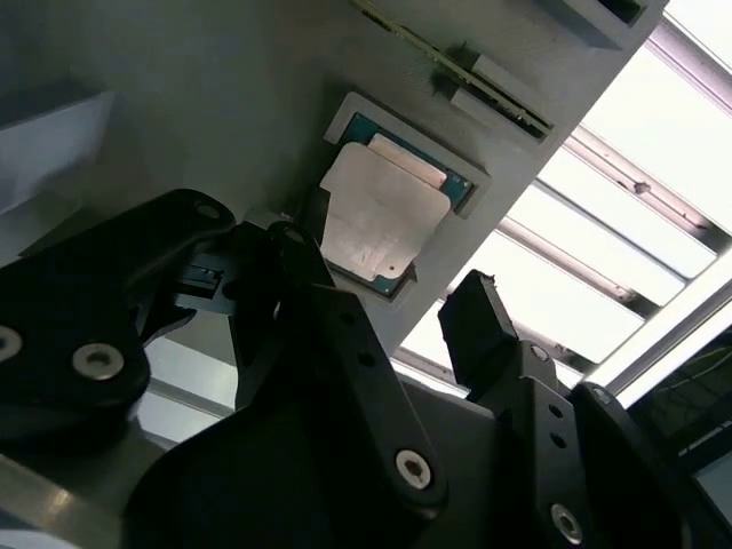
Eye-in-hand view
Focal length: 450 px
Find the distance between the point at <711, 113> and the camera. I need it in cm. approx. 16.3 cm
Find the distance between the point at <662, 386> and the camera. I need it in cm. approx. 134.6 cm
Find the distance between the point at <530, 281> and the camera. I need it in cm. approx. 19.7 cm
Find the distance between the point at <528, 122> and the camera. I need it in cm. approx. 13.4 cm
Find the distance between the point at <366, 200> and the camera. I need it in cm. approx. 15.4 cm
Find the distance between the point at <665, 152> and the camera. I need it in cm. approx. 17.0 cm
